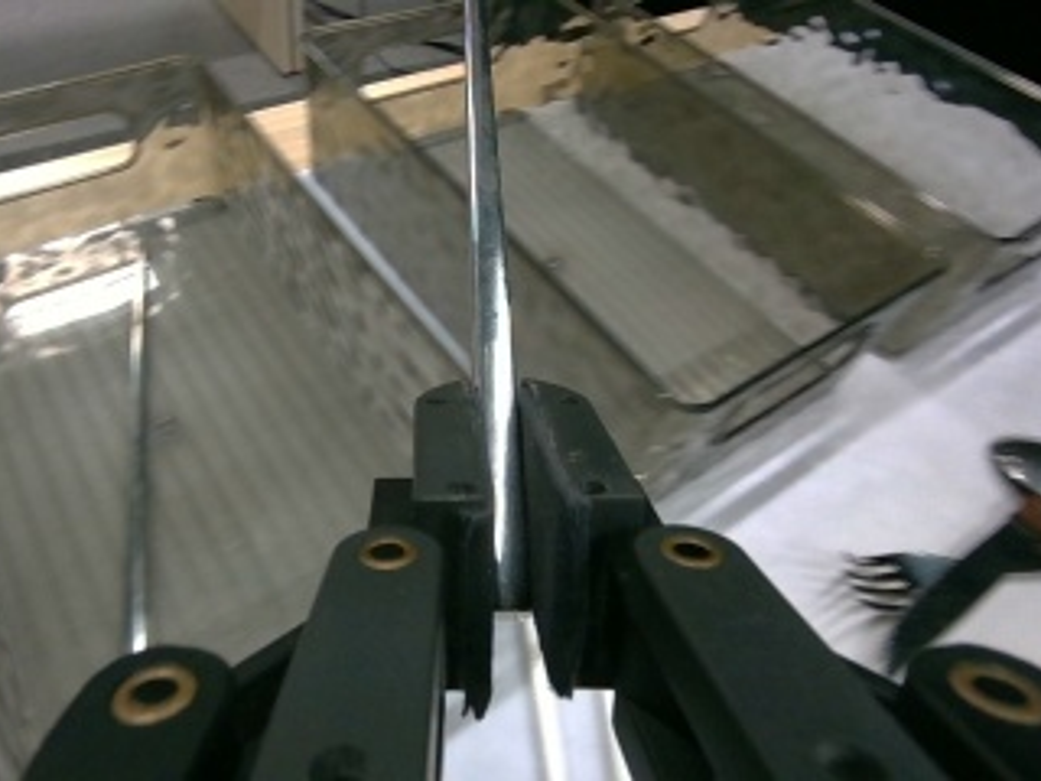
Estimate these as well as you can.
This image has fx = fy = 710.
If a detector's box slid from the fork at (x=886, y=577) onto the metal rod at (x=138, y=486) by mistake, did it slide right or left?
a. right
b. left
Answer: b
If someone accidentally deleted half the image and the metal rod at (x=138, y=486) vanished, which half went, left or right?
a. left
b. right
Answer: a
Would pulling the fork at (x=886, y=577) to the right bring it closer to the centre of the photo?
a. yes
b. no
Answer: b
